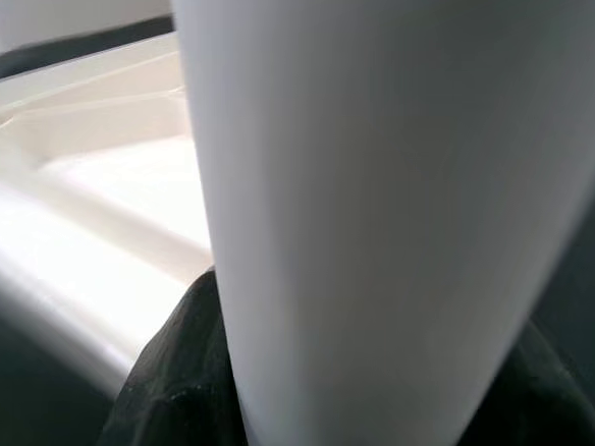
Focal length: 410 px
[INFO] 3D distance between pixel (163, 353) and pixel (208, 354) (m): 0.007
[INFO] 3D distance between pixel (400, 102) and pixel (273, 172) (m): 0.018
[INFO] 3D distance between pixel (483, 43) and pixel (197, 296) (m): 0.056
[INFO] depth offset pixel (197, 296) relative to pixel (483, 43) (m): 0.027
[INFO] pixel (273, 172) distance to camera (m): 0.055
